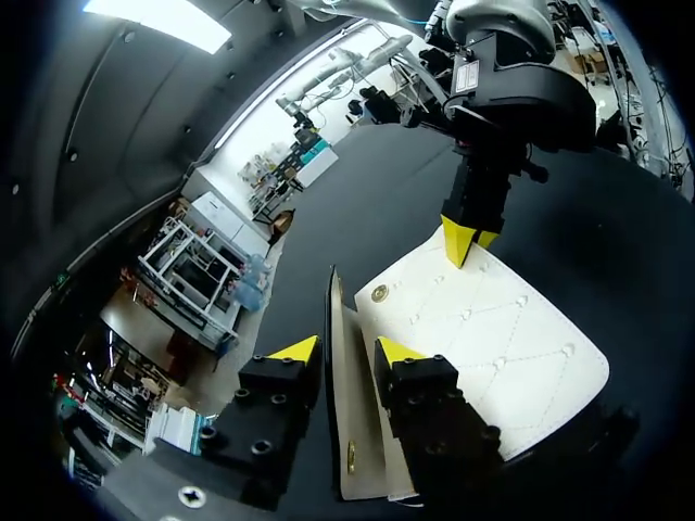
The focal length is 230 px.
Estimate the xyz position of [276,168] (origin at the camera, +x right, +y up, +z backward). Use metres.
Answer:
(-1.638, 2.062, -4.857)

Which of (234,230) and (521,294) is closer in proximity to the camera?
(521,294)

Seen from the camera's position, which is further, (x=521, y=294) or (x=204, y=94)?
(x=204, y=94)

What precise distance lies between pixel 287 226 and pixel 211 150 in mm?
2835

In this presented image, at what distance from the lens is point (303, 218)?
90.4cm

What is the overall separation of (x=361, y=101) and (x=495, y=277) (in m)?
5.555

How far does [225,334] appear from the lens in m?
2.886

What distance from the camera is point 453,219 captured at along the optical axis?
0.155 metres

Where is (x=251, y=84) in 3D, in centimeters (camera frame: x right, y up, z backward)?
(-217.9, 395.3, -377.0)

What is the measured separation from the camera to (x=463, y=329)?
129 millimetres

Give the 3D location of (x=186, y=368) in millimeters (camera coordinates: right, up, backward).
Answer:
(-3472, -2385, -3625)

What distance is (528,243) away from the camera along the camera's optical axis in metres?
0.176

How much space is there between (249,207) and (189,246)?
2099 mm

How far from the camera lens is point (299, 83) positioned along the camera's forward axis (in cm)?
118.1

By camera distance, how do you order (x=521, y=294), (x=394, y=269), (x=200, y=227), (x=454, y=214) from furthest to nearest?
1. (x=200, y=227)
2. (x=394, y=269)
3. (x=454, y=214)
4. (x=521, y=294)

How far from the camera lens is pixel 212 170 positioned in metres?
4.810

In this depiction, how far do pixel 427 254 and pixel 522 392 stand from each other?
0.137 m

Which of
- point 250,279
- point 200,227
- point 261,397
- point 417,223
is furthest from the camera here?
point 200,227

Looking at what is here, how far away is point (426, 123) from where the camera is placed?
123 mm

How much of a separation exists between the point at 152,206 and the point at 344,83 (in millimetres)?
4396

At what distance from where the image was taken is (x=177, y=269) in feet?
9.379

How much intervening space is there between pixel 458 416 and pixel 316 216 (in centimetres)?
76.0
